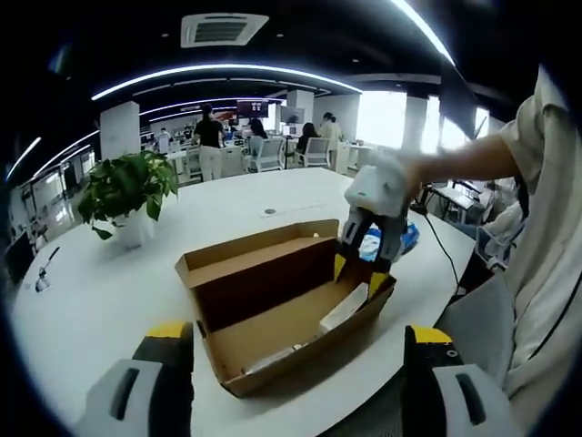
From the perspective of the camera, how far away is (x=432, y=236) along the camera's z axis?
604mm

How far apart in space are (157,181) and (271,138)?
241.6 centimetres

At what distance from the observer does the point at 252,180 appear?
1.006 m

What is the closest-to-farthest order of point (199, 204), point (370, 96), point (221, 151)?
point (199, 204) → point (221, 151) → point (370, 96)

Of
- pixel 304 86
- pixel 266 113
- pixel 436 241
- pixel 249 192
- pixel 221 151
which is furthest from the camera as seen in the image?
pixel 304 86

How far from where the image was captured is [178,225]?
574 mm

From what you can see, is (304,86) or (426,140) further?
(304,86)

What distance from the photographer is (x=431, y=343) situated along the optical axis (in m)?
0.073

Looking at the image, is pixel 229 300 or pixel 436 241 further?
pixel 436 241

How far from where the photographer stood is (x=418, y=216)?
0.749 metres

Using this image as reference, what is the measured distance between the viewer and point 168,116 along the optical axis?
424.1cm

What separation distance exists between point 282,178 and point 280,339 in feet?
3.014

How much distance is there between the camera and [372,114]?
163.85 inches

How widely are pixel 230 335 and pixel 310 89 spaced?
658.5 cm

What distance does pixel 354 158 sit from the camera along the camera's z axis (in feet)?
14.975

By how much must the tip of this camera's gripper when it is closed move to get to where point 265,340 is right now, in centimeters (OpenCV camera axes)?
(-5.4, 11.4, 15.1)

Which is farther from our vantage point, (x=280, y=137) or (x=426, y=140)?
(x=426, y=140)

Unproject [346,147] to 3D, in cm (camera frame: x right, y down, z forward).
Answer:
(102.7, -203.8, 388.1)

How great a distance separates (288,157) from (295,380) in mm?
3888

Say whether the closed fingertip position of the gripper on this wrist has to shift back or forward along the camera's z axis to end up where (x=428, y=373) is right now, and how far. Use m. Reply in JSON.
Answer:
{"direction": "back", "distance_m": 0.074}

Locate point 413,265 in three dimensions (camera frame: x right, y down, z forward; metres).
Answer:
(0.310, 0.075, 0.458)

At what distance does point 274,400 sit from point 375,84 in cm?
576.5

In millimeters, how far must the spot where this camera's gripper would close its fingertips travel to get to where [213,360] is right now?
130

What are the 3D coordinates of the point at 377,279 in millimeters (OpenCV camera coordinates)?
(114, 62, 262)

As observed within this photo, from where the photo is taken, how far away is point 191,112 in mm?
4584

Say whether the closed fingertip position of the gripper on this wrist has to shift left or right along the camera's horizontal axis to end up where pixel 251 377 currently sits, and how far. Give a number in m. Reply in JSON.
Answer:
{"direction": "left", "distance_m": 0.051}

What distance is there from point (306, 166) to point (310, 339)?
119.81 inches
